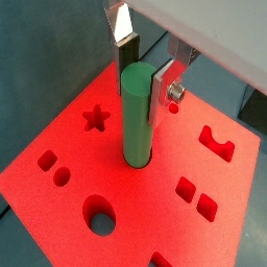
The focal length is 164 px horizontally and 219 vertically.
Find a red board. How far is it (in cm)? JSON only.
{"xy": [239, 209], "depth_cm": 17.0}
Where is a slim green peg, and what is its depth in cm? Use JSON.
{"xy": [139, 121], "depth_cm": 13.9}
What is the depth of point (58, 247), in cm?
14.8
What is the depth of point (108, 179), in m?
0.179
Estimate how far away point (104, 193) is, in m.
0.173
